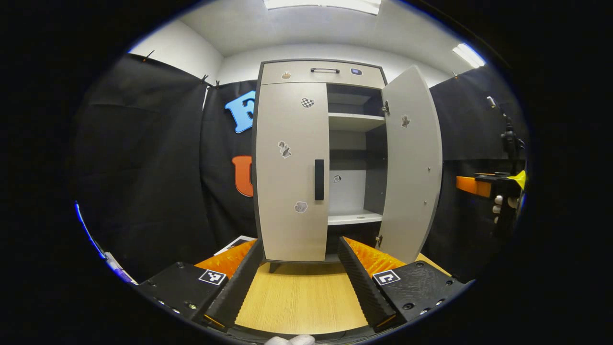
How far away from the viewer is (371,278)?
0.238 ft

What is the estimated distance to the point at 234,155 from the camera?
1.004 meters

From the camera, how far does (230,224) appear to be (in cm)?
107.3

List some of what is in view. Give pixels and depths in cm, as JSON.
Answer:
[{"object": "shoe cabinet", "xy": [322, 158], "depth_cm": 51.4}]

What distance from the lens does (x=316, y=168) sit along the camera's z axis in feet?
1.633

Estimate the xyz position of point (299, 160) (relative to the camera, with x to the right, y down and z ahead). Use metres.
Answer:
(-0.016, -0.055, 0.513)

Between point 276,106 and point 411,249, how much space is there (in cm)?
70.5

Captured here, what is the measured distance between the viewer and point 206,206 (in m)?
0.998

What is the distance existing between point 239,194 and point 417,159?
1.058 meters

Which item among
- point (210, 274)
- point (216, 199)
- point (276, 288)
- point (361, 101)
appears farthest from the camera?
point (216, 199)

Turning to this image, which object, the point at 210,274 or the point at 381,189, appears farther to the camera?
the point at 381,189

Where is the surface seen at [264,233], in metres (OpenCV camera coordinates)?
(-0.156, 0.266, 0.555)

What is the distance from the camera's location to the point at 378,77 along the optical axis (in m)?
0.478

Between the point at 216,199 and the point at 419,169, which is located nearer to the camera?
the point at 419,169

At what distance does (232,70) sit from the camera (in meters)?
1.164

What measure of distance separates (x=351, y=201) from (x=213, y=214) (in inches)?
40.66

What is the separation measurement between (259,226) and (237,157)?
654 mm

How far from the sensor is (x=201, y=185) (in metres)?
0.985
